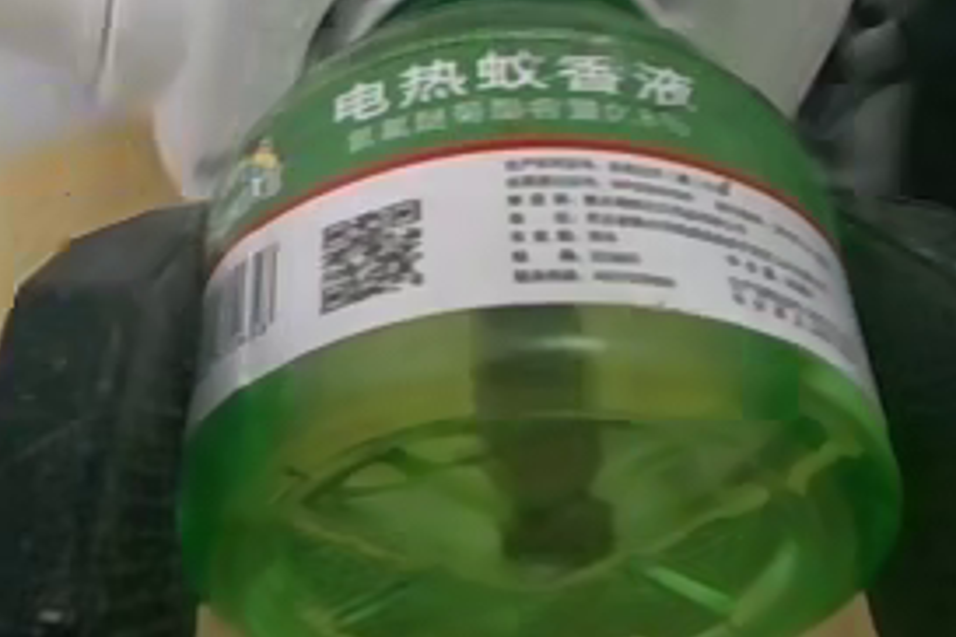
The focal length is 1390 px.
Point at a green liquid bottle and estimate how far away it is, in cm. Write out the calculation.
Position in the image: (541, 439)
Endpoints: (208, 332), (856, 332)
Apparent size = 856 - 208 = 648 px
Real size ≈ 3.5 cm
Distance from the camera = focal length · real size / apparent size = 1390 · 3.5 / 648 = 7.5 cm
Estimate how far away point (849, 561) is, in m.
0.079
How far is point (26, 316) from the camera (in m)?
0.076
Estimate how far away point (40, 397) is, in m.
0.070
